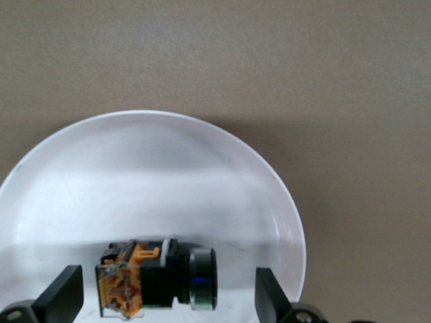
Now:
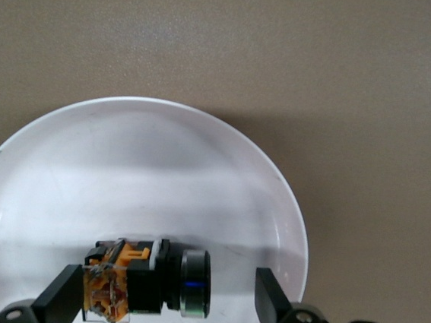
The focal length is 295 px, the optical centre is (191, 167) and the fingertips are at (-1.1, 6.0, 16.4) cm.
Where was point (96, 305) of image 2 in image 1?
[113, 301]
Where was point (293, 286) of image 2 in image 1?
[294, 277]
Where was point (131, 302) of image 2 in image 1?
[144, 298]
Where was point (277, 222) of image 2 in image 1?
[275, 218]
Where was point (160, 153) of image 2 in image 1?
[165, 160]
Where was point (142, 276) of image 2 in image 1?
[153, 274]
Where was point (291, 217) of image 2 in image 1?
[288, 213]
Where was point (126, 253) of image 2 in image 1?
[138, 253]
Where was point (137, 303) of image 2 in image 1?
[150, 298]
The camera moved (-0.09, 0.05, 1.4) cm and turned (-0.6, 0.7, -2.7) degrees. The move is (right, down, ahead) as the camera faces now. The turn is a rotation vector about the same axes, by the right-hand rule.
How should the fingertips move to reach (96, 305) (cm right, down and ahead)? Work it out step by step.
Match in image 1: (113, 301)
Lens distortion: small
Corrected for the turn = (113, 301) rotated by (0.6, -0.7, 2.7) degrees = (103, 294)
Disparity in y = 294 − 305 = -11 px
Pixels from centre = 294 − 167 = 127 px
Depth = (focal length × move down − pixels from centre × move ahead) / disparity = (295 × 0.05 − 127 × 1.4) / (-11) = (14.75 − 177.8) / (-11) = -163.05 / (-11) = 14.8 cm
Right of the camera = (x − centre x) × depth / focal length = (96 − 191) × 14.8 / 295 = -4.8 cm
Down from the camera = (y − centre y) × depth / focal length = (305 − 167) × 14.8 / 295 = 6.9 cm
From the fingertips = (right, down, depth) − fingertips = (-4.8, 6.9, 14.8) − (-1.1, 6.0, 16.4) = (-3.7, 0.9, -1.6) cm
Would the fingertips close on that exact spot? maybe
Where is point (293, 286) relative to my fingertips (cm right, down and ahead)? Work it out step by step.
Match in image 1: (294, 277)
Lens distortion: small
Corrected for the turn = (294, 277) rotated by (0.6, -0.7, 2.7) degrees = (284, 278)
Disparity in x = 284 − 293 = -9 px, too small to triangulate
Depth by eye ≈ 16.2 cm
Right of the camera = (x − centre x) × depth / focal length = (293 − 191) × 16.2 / 295 = 5.6 cm
Down from the camera = (y − centre y) × depth / focal length = (286 − 167) × 16.2 / 295 = 6.5 cm
From the fingertips = (right, down, depth) − fingertips = (5.6, 6.5, 16.2) − (-1.1, 6.0, 16.4) = (6.7, 0.5, -0.2) cm
Would the fingertips close on that exact spot? no
